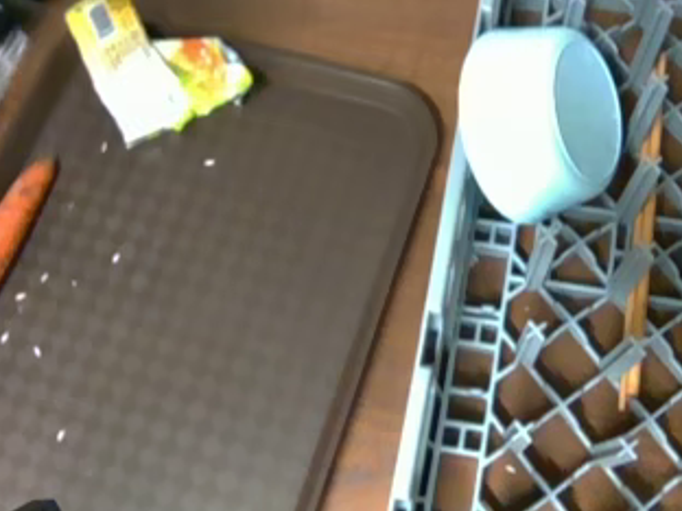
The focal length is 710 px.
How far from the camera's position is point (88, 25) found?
20.87 inches

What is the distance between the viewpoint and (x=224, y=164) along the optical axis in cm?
52.3

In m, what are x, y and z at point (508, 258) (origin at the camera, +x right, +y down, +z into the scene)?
(0.111, 0.002, 0.458)

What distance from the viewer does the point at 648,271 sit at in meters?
0.411

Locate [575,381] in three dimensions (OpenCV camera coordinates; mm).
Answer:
(148, 79, 427)

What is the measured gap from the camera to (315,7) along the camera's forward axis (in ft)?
1.841

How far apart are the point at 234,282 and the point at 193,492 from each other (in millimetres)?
137

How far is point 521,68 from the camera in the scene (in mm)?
378

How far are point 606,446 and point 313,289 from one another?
0.696ft

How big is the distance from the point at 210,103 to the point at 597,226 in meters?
0.281

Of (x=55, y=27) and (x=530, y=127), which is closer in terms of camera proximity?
(x=530, y=127)

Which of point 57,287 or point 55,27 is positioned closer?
point 57,287

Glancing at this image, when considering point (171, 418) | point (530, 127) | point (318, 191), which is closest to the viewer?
point (530, 127)

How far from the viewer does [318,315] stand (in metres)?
0.473

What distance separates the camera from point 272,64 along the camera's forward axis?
1.778ft

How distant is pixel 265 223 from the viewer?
1.647ft

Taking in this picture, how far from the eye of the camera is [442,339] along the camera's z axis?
0.401 meters

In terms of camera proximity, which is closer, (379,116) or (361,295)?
(361,295)

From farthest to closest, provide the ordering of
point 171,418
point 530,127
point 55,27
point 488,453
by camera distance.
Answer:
point 55,27, point 171,418, point 488,453, point 530,127

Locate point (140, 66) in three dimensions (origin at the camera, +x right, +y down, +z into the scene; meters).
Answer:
(-0.134, -0.129, 0.516)

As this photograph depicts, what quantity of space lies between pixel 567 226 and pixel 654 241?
58 millimetres

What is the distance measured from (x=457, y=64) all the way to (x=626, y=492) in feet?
1.050

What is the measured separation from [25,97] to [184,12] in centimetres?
13.4
